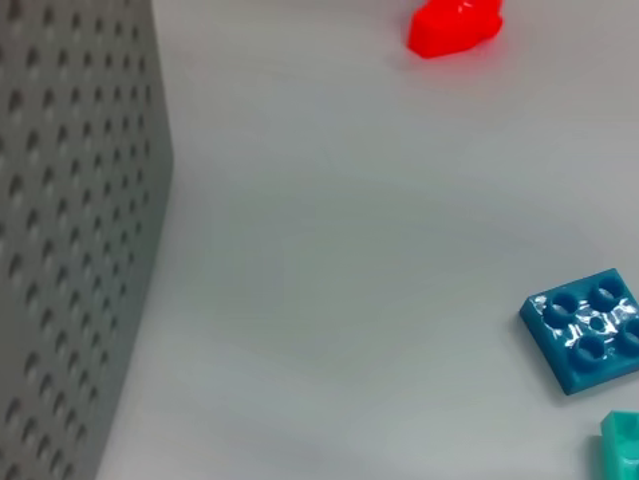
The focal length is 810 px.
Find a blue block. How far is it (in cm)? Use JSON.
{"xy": [590, 327], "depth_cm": 24.8}
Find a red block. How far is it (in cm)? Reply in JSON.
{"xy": [446, 26], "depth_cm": 30.2}
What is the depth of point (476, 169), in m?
0.29
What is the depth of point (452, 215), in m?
0.28
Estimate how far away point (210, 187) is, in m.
0.28
